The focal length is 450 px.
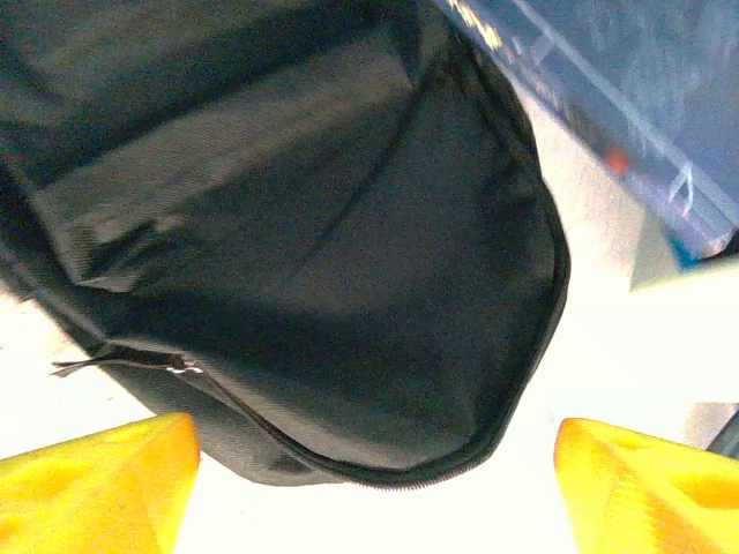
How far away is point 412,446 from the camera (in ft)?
0.653

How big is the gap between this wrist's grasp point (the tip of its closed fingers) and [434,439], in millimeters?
121

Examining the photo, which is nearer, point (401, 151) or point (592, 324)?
point (401, 151)

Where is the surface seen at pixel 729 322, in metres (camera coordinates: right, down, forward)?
(0.311, 0.040, 0.384)

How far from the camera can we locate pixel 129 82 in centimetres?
19.4

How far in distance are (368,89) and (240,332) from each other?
148 millimetres

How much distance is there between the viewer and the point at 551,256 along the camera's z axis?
29.4cm

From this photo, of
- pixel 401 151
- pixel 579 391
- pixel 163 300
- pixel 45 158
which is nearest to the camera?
pixel 45 158

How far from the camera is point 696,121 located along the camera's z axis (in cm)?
11.7

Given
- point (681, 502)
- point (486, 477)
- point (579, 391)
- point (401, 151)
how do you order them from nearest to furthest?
1. point (681, 502)
2. point (401, 151)
3. point (486, 477)
4. point (579, 391)

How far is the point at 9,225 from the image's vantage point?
0.593ft

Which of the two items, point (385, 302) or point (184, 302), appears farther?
point (385, 302)

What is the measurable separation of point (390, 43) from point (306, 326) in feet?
0.549

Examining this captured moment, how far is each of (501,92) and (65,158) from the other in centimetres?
27.5

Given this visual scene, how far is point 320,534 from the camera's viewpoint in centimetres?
25.3

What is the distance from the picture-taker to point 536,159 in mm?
320

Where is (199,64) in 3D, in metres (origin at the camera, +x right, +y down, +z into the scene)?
(-0.078, -0.097, 0.204)

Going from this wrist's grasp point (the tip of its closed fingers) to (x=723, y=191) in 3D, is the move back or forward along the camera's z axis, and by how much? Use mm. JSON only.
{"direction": "forward", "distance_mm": 22}

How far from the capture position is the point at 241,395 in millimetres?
192

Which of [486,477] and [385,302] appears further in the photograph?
[486,477]

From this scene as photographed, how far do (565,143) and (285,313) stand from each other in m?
0.381

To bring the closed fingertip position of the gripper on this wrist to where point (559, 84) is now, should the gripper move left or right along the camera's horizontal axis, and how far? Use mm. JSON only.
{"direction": "right", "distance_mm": 47}

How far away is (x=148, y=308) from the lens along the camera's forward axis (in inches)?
7.88

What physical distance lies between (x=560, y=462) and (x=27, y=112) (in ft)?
0.715

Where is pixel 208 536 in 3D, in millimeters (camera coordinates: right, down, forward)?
(-82, 132, 226)

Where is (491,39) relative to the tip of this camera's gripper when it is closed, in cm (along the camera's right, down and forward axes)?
(3.0, -9.5, 2.1)

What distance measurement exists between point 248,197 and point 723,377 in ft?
1.452
